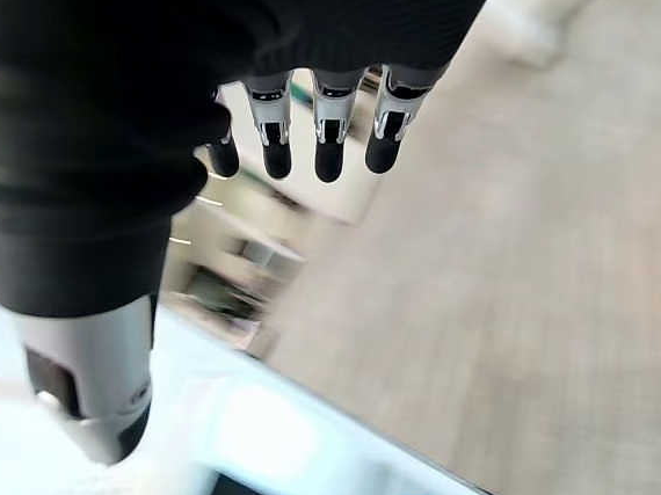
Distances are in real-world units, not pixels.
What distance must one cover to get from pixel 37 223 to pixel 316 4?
6.0cm

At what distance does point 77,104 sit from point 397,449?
0.941ft

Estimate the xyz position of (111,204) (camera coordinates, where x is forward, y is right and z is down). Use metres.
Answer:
(0.053, -0.033, -0.007)

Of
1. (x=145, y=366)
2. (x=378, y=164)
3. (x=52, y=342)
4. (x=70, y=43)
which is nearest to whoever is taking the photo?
(x=70, y=43)

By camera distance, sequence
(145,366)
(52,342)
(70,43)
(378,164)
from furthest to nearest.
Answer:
(378,164) → (145,366) → (52,342) → (70,43)

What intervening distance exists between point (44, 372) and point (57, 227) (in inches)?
1.67

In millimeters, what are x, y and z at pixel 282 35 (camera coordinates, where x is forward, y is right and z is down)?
(69, -9, -39)

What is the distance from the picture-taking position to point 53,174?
1.87 inches

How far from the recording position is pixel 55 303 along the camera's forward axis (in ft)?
0.195

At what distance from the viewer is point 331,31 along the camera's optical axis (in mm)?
77

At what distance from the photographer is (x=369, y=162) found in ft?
0.628

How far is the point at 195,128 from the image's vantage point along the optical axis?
0.061m

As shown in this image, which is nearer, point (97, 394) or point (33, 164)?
point (33, 164)

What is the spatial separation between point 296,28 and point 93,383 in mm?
86

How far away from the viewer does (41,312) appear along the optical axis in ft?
0.198

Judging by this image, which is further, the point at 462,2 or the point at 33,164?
the point at 462,2

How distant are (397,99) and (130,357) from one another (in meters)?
0.122

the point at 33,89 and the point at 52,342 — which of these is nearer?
the point at 33,89

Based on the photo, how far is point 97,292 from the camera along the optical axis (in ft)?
0.203

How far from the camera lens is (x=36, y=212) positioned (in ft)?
0.159

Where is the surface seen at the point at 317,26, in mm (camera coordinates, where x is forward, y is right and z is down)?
(75, -3, -44)

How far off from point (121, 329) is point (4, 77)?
0.049 m

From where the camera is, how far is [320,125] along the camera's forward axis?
0.563ft
